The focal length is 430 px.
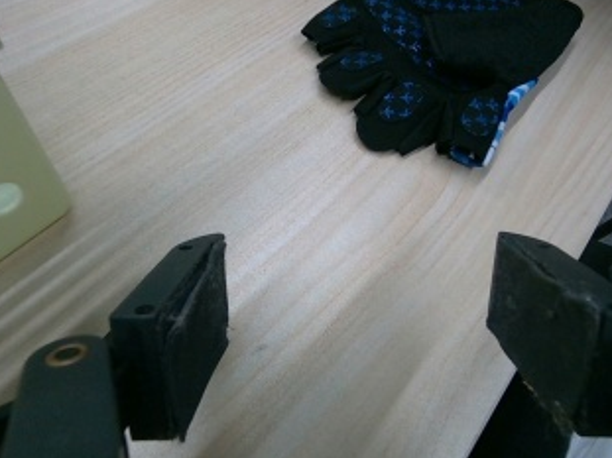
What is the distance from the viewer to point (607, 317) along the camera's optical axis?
5.9cm

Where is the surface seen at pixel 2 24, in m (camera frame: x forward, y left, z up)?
(0.165, 0.113, 0.077)

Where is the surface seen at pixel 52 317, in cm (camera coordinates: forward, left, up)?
(11.4, 6.6, -2.3)

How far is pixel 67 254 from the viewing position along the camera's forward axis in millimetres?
123

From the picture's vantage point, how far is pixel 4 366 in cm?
10.8

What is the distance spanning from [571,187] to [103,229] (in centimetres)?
16.2

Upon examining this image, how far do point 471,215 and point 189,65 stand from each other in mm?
118

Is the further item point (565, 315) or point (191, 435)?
point (191, 435)

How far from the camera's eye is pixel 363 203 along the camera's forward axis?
5.59 inches

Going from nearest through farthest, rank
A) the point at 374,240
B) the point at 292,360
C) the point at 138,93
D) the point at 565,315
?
1. the point at 565,315
2. the point at 292,360
3. the point at 374,240
4. the point at 138,93

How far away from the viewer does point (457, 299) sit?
12.8 cm

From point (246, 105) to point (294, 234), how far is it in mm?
56

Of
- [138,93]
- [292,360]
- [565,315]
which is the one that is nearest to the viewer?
[565,315]

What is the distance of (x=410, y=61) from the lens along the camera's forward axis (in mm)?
167

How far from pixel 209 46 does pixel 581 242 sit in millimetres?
157

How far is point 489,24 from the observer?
0.569ft

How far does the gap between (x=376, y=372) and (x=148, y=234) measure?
0.077 metres

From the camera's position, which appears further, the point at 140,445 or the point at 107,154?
the point at 107,154

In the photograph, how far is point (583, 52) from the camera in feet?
0.650

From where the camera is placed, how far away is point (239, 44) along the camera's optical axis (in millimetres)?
174

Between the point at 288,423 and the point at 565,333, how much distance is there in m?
0.069

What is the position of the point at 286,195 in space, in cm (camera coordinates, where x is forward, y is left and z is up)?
(14.0, 0.6, 1.1)
